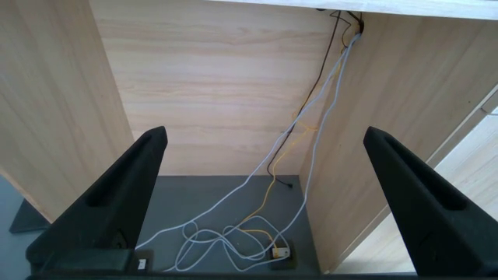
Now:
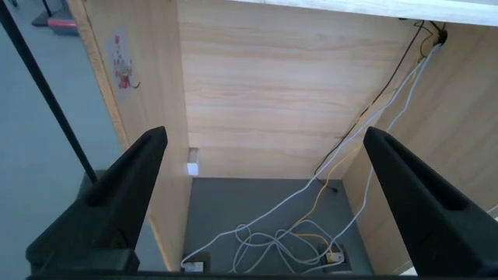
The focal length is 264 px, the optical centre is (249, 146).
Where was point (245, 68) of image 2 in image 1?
[172, 63]
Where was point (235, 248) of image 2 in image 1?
[179, 245]
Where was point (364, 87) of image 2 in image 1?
[298, 80]
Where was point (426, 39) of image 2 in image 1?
[346, 29]
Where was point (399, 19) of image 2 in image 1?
[317, 10]
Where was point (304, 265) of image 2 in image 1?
[248, 261]
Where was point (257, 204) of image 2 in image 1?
[208, 201]
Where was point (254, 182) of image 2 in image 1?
[208, 179]
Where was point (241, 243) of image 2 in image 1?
[186, 239]
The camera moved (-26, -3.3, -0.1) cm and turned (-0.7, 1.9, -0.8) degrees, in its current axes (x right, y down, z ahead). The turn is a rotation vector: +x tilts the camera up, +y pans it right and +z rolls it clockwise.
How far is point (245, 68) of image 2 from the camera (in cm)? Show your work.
In image 1: (172, 63)
Lens distortion: small
Corrected for the turn = (172, 63) rotated by (0.7, -1.9, 0.8) degrees = (163, 57)
Parallax in x = 163 - 245 = -82 px
Pixels from centre = 163 - 249 = -86 px
Depth = (focal length × move right - pixels from centre × move ahead) / parallax = (264 × (-26) - (-86) × (-0.1)) / (-82) = (-6864 - 8.6) / (-82) = -6872.6 / (-82) = 83.8 cm
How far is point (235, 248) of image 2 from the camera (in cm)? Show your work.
In image 1: (179, 245)
Lens distortion: small
Corrected for the turn = (179, 245) rotated by (0.7, -1.9, 0.8) degrees = (169, 241)
Parallax in x = 169 - 235 = -66 px
Pixels from centre = 169 - 249 = -80 px
Depth = (focal length × move right - pixels from centre × move ahead) / parallax = (264 × (-26) - (-80) × (-0.1)) / (-66) = (-6864 - 8) / (-66) = -6872 / (-66) = 104.1 cm
